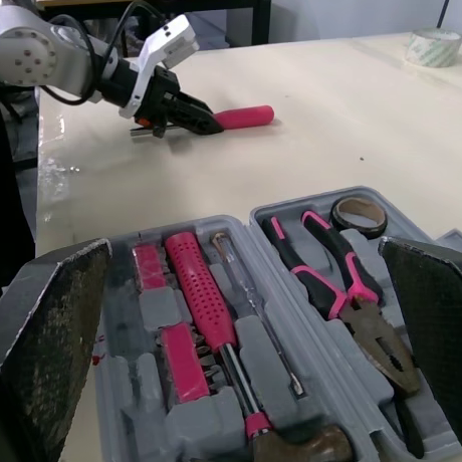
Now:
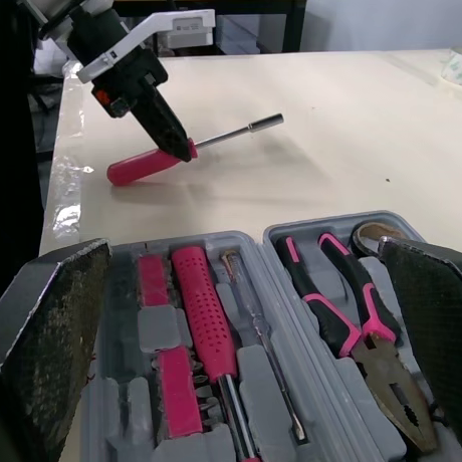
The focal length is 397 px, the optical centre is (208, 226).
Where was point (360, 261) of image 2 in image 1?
[341, 234]
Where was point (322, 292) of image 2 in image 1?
[309, 264]
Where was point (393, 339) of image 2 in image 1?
[376, 300]
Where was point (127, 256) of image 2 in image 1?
[122, 246]
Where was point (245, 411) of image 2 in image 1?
[247, 373]
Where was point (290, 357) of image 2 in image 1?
[284, 323]
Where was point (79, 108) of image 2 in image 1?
[58, 113]
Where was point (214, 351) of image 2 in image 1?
[213, 323]
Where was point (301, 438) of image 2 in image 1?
[300, 393]
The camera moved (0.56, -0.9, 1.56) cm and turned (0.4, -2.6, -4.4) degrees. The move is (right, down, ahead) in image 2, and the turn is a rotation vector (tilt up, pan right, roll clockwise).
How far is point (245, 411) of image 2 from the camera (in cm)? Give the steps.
In image 1: (247, 373)
Lens distortion: small
Corrected for the turn = (247, 373) rotated by (-0.4, 2.6, 4.4) degrees = (254, 380)
Disparity in y = 380 - 411 = -31 px
Pixels from centre = 380 - 226 = 154 px
Depth = (focal length * move down - pixels from centre * move ahead) / disparity = (397 * (-0.9) - 154 * 1.56) / (-31) = (-357.3 - 240.24) / (-31) = -597.54 / (-31) = 19.3 cm
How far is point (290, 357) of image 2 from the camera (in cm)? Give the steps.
In image 1: (284, 323)
Lens distortion: small
Corrected for the turn = (284, 323) rotated by (-0.4, 2.6, 4.4) degrees = (295, 333)
Disparity in y = 333 - 357 = -24 px
Pixels from centre = 333 - 226 = 107 px
Depth = (focal length * move down - pixels from centre * move ahead) / disparity = (397 * (-0.9) - 107 * 1.56) / (-24) = (-357.3 - 166.92) / (-24) = -524.22 / (-24) = 21.8 cm
